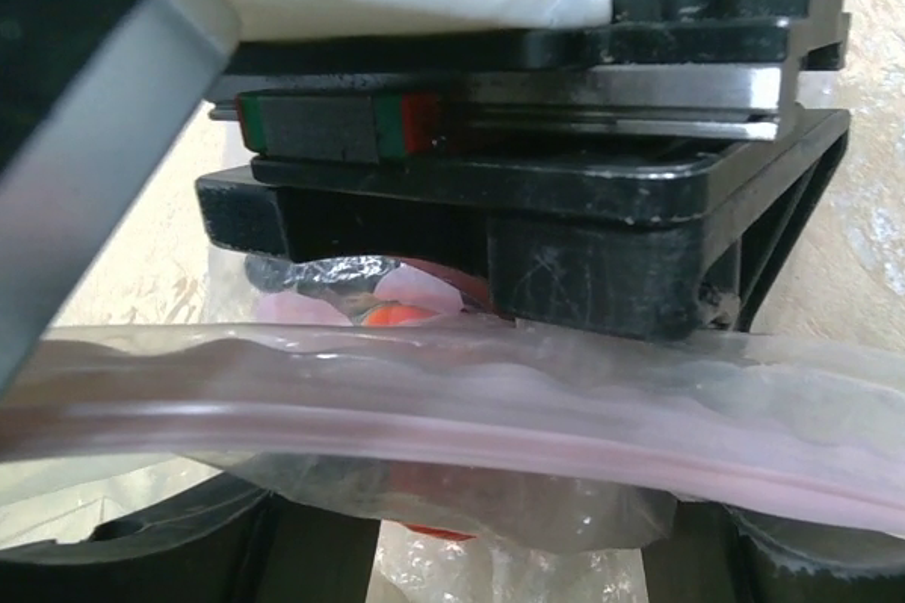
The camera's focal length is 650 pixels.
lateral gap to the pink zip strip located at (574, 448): 1.2 cm to the right
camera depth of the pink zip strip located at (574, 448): 8.6 cm
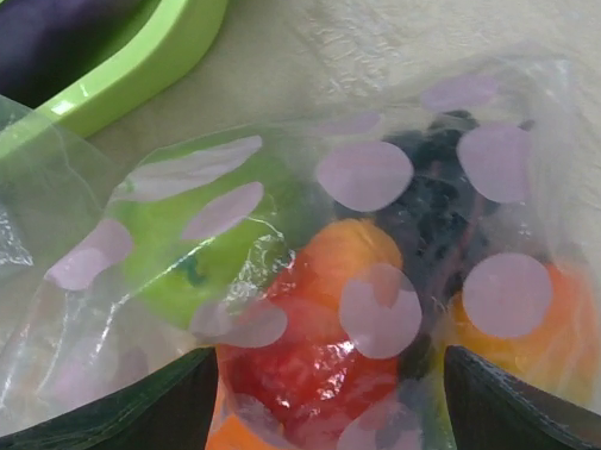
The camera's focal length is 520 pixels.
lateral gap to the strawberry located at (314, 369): 0.3 cm to the left
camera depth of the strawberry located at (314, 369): 13.3 cm
